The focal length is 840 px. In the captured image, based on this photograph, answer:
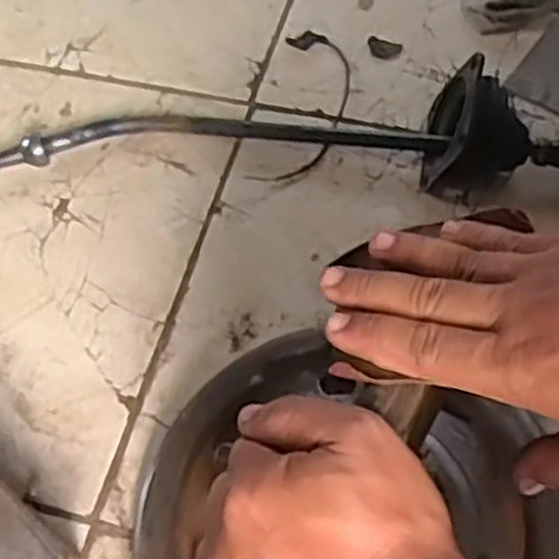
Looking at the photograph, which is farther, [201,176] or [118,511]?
[201,176]

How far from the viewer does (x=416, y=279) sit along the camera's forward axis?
0.336m

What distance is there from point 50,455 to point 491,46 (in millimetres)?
547

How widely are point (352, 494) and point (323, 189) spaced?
1.624 feet

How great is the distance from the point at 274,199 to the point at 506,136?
0.213 meters

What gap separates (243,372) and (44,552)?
0.595 ft

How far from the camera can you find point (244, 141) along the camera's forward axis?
0.769m

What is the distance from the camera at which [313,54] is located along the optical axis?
31.97 inches

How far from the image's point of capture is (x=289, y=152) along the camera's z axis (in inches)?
30.17

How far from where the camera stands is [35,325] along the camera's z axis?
2.347 feet

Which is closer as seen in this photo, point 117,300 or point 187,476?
point 187,476

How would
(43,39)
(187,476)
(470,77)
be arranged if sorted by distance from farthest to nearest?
1. (43,39)
2. (470,77)
3. (187,476)

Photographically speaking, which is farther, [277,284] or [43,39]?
[43,39]

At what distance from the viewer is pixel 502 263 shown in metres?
0.335

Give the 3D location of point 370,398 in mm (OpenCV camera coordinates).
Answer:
(36, 46, 328)

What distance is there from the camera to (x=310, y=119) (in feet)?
2.549

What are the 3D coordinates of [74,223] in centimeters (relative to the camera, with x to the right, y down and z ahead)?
(-18.3, -5.1, 75.8)

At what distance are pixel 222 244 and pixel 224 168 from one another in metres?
0.075

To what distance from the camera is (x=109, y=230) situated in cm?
75.5

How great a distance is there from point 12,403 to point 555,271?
1.639 ft

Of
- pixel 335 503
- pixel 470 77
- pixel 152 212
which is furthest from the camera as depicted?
pixel 152 212

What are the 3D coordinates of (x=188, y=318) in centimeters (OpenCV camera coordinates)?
(-7.6, 3.2, 70.7)

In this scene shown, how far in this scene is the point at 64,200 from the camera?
30.31 inches
